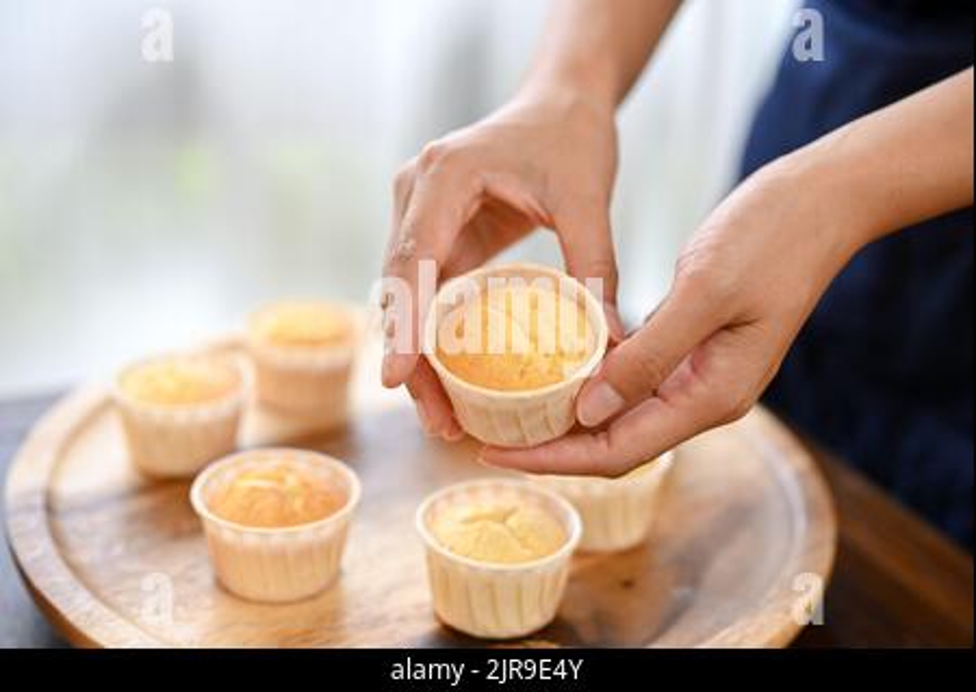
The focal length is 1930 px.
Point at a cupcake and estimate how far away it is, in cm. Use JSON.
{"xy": [515, 350], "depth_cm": 64.4}
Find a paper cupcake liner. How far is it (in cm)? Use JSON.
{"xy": [517, 404], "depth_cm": 63.1}
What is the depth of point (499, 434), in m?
0.650
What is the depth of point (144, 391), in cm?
83.6
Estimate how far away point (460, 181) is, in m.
0.670
